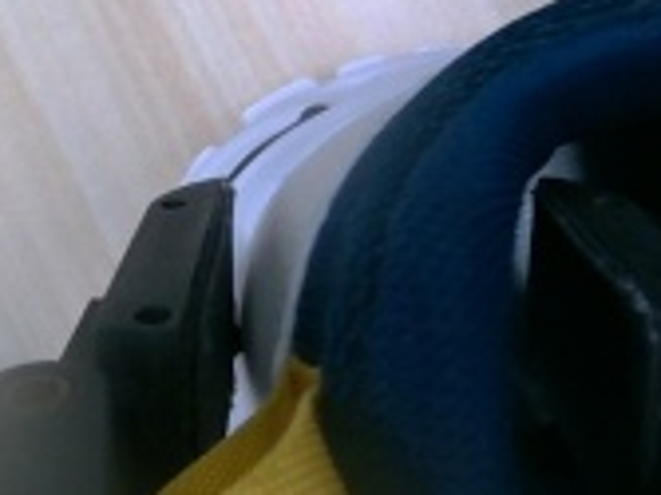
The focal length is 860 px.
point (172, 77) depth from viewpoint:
15.8 centimeters.
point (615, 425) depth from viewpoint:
7.9 centimeters.
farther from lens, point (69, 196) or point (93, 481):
Point (69, 196).
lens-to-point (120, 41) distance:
15.8 centimeters.
